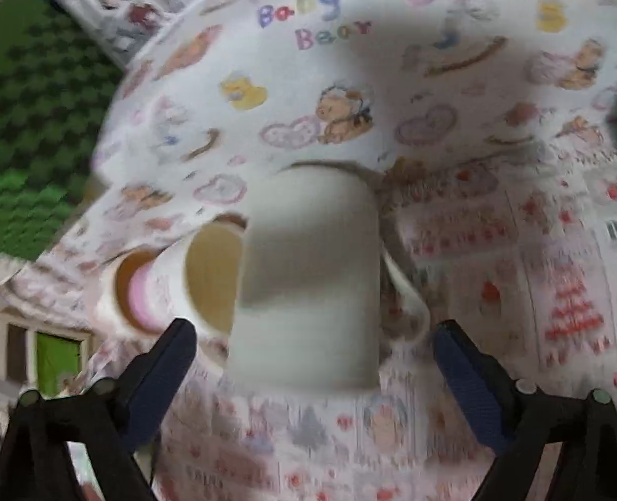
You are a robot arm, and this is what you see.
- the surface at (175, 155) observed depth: 15 centimeters
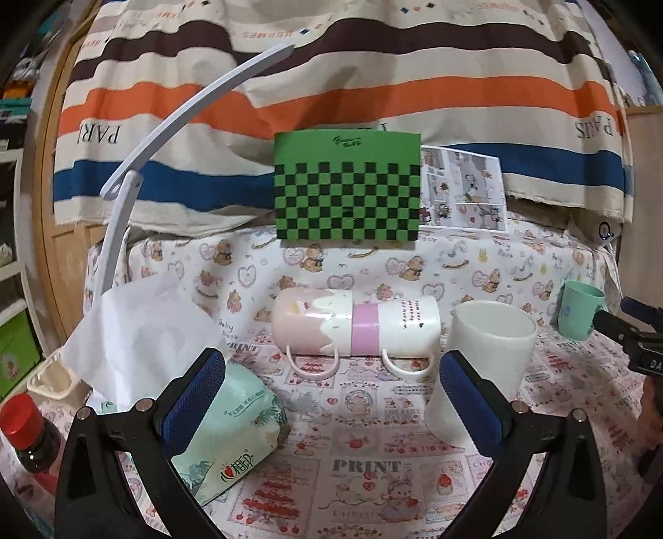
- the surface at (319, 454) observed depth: 17 centimeters
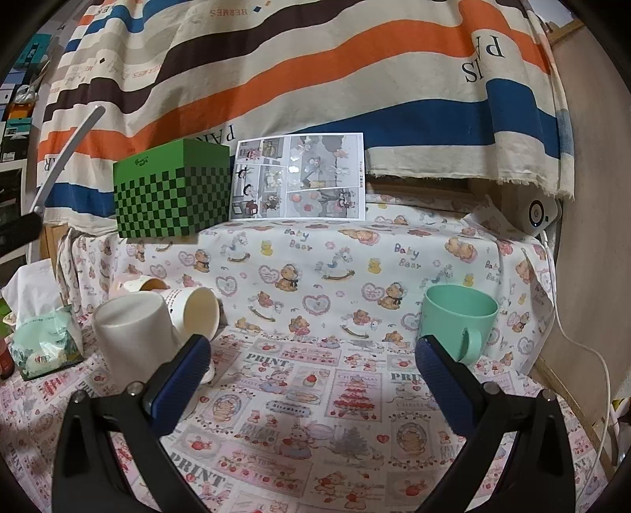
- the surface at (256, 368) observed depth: 26 centimeters
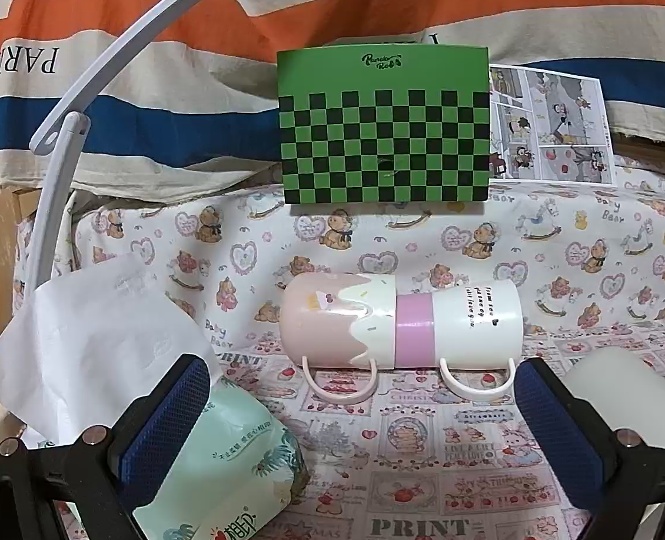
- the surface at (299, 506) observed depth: 18 centimeters
